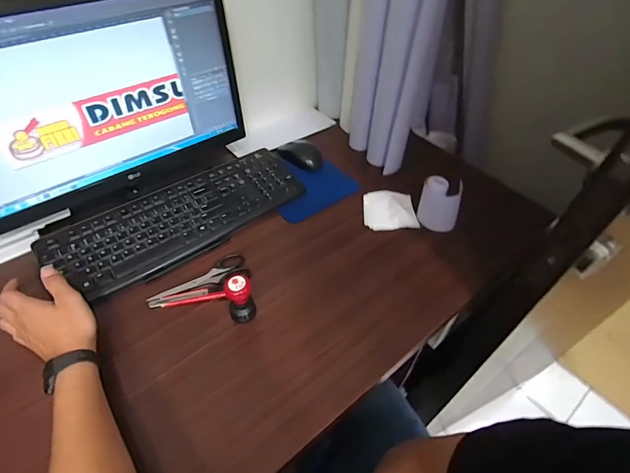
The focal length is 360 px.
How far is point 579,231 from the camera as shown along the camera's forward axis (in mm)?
394

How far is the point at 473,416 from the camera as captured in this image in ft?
4.36

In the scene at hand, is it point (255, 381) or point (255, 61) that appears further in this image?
point (255, 61)

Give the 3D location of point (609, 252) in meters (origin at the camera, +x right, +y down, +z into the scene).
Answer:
(0.325, 0.017, 0.399)

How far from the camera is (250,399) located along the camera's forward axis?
458mm

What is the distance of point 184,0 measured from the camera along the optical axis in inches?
20.36

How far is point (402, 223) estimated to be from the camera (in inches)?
26.22

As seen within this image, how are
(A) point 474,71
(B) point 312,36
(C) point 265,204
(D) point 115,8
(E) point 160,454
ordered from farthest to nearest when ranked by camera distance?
(A) point 474,71 > (B) point 312,36 > (C) point 265,204 > (D) point 115,8 > (E) point 160,454

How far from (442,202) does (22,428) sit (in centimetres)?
66.6

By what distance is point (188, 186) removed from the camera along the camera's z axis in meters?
0.68

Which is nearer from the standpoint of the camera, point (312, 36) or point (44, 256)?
point (44, 256)

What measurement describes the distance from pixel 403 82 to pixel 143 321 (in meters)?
0.57

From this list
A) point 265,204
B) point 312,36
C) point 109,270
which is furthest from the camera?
point 312,36

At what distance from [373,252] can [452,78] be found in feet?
1.99

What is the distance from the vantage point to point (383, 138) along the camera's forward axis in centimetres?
73.0

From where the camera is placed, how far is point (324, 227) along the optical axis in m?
0.66

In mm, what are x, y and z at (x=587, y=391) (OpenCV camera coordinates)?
(919, 524, 1229)

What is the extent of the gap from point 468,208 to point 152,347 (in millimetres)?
661

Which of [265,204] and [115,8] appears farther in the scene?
[265,204]

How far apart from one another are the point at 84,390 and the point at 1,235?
326 millimetres

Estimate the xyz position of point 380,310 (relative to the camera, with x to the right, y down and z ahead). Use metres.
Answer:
(0.099, 0.111, 0.543)

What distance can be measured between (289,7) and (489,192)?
569 millimetres

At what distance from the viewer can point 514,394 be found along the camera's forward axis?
127.3 cm
